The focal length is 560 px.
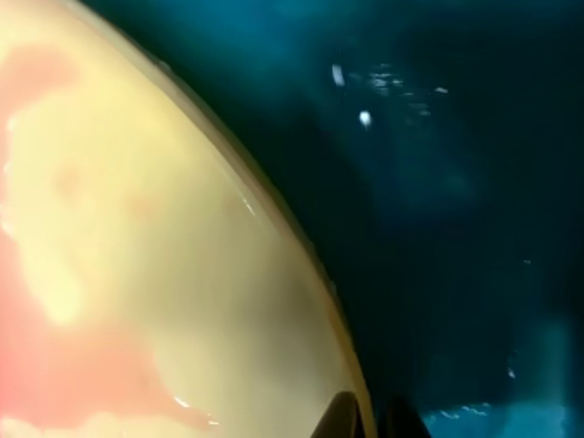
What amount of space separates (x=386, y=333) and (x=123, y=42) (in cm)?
6.4

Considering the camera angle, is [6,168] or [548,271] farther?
[6,168]

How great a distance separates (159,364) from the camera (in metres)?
0.11

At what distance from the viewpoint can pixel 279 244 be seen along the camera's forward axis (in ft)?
0.31

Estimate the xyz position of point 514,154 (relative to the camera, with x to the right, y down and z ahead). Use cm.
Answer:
(3.3, -1.0, 8.0)

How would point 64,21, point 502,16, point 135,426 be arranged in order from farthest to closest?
point 135,426
point 64,21
point 502,16

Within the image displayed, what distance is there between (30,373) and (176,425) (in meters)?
0.03

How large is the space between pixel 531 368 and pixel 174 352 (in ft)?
0.21

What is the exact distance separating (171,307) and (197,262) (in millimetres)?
11

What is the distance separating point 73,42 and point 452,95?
0.06 metres

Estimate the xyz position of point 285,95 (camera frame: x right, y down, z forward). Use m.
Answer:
(-0.001, -0.019, 0.087)

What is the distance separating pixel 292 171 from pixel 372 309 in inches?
1.06

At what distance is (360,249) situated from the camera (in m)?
0.09

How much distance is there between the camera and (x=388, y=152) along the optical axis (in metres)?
0.09

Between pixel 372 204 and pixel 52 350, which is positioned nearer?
pixel 372 204

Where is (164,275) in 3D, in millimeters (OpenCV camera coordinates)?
(-22, 10, 103)

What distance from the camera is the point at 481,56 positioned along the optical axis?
0.08m

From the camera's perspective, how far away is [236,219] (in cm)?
9.5

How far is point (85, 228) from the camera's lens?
10.5cm

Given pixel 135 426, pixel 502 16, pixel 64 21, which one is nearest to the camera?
pixel 502 16

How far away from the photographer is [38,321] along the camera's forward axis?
4.58 inches

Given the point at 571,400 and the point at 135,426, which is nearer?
the point at 571,400

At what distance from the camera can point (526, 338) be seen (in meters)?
0.09
